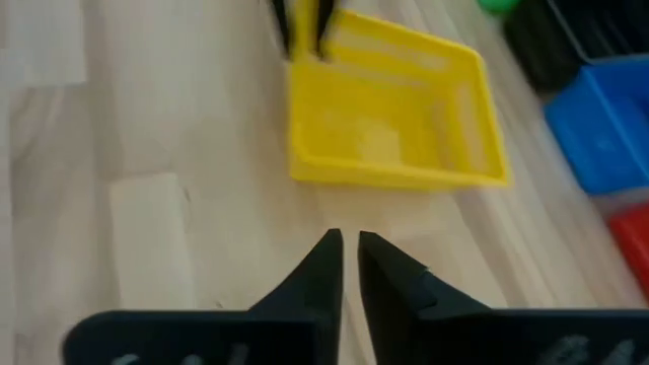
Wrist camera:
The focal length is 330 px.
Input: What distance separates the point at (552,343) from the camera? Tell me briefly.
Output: Along the camera's viewing axis, the point at (552,343) is 36 mm out.
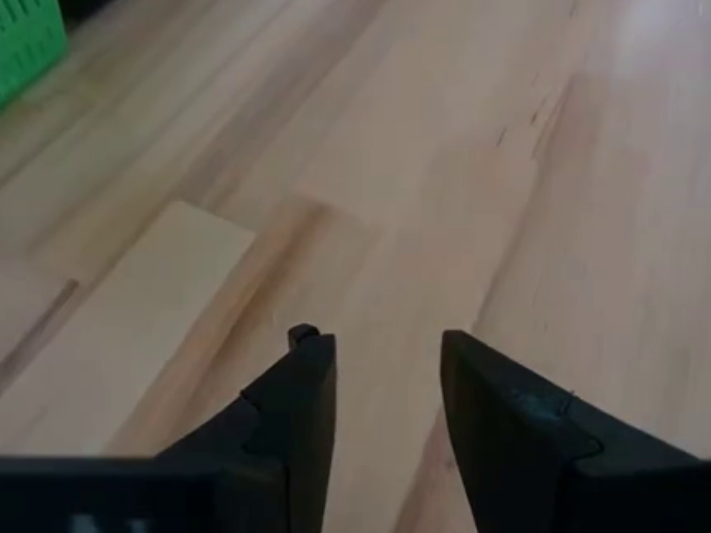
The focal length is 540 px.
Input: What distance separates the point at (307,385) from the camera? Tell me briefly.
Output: Along the camera's viewing axis, the point at (307,385) is 78 mm out.
